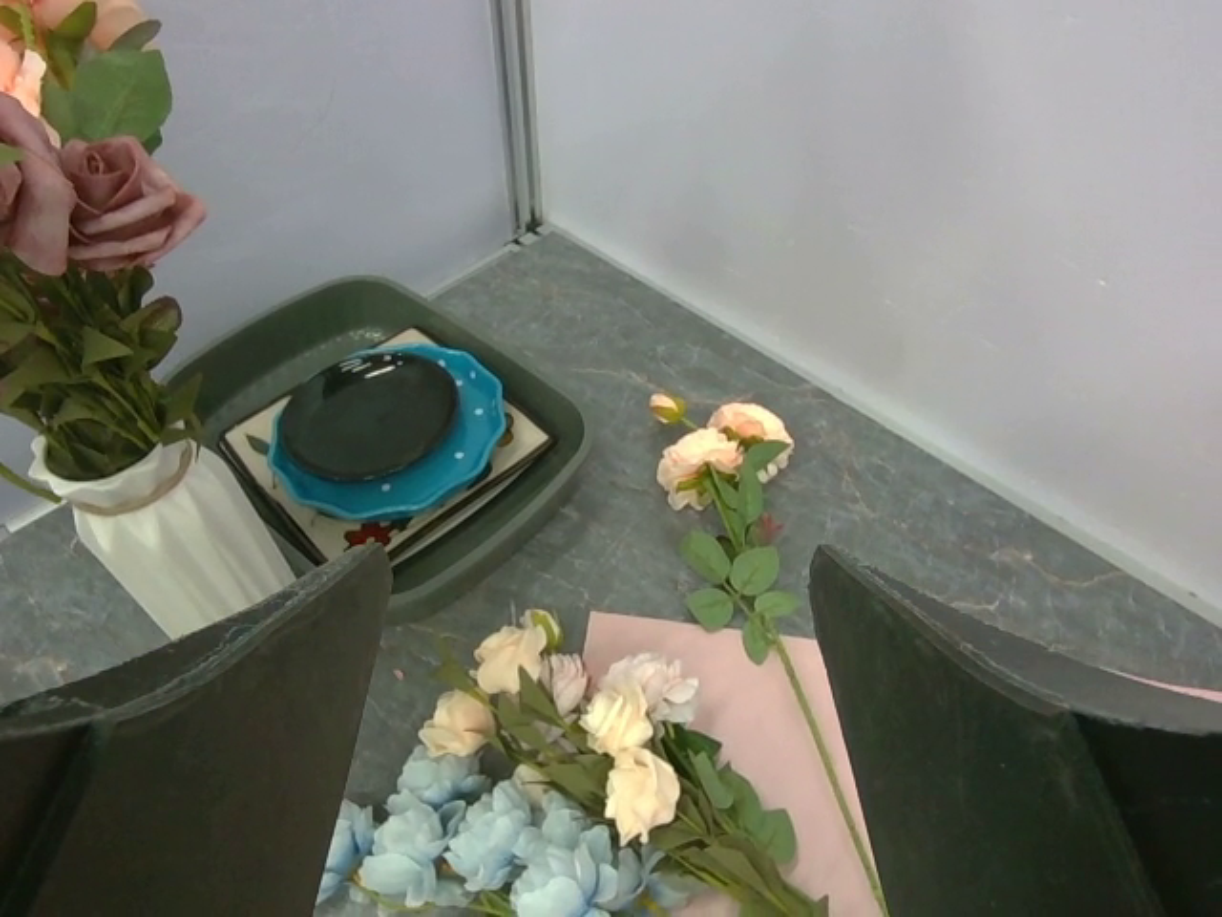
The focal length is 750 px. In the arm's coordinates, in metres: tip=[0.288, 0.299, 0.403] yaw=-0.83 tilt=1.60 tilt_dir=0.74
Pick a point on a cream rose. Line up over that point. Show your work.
Cream rose: at (642, 784)
Where the gripper would land: below the picture
Error right in the picture ≈ 0.024 m
Error up in the picture ≈ 0.059 m
Picture right, in the arm's axes = (cos(yaw), sin(yaw)) = (cos(-0.83), sin(-0.83)) = (0.675, -0.738)
Picture up, in the arm's axes = (-sin(yaw), cos(yaw)) = (0.738, 0.675)
Move = error right × picture right + error up × picture up = 0.024 × (0.675, -0.738) + 0.059 × (0.738, 0.675) = (0.060, 0.022) m
Goal = tip + move = (0.288, 0.299) + (0.060, 0.022) = (0.348, 0.321) m
Length of the move = √(0.060² + 0.022²) = 0.064 m
Already lined up (within 0.02 m)? 0.064 ≥ 0.02, so no
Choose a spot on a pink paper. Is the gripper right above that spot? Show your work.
Pink paper: at (749, 707)
Where the gripper would land: below the picture
Error right in the picture ≈ 0.106 m
Error up in the picture ≈ 0.140 m
Picture right, in the arm's axes = (cos(yaw), sin(yaw)) = (cos(-0.83), sin(-0.83)) = (0.675, -0.738)
Picture up, in the arm's axes = (-sin(yaw), cos(yaw)) = (0.738, 0.675)
Move = error right × picture right + error up × picture up = 0.106 × (0.675, -0.738) + 0.140 × (0.738, 0.675) = (0.175, 0.016) m
Goal = tip + move = (0.288, 0.299) + (0.175, 0.016) = (0.463, 0.315) m
Length of the move = √(0.175² + 0.016²) = 0.176 m
Lined up (within 0.02 m)? 0.176 ≥ 0.02, so no
